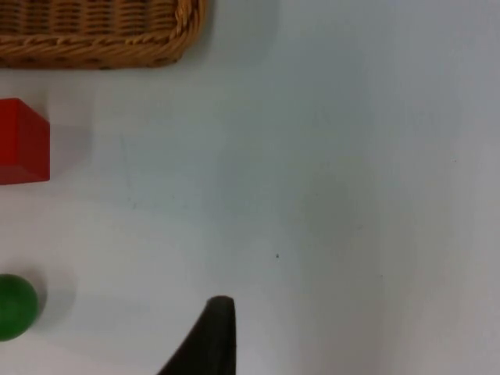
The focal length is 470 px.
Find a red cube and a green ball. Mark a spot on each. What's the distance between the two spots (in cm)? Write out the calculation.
Red cube: pixel (22, 142), depth ≈ 33.2 cm
Green ball: pixel (16, 306), depth ≈ 31.7 cm
Difference across the image ≈ 11.0 cm
Depth difference = 33.2 − 31.7 = 1.5 cm
Distance = √(difference across the image² + depth difference²) = √(11.0² + 1.5²) = 11.1 cm
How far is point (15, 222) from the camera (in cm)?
36.5
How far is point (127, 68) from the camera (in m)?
0.39
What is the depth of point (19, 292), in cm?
32.1
